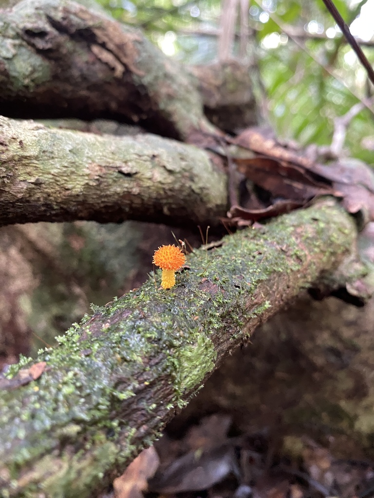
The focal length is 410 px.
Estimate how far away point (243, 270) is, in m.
0.122
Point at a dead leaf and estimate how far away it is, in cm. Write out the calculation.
Position in the image: (282, 179)
Edge pixels: (233, 160), (332, 193)
Span in the image = √((332 − 233)² + (193 − 160)²) = 104 px
Real span ≈ 4.5 cm
Depth = focal length × real span ÷ span in the image = 410 × 4.5 ÷ 104 = 17.7 cm
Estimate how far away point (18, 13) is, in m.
0.144
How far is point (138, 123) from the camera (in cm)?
19.0
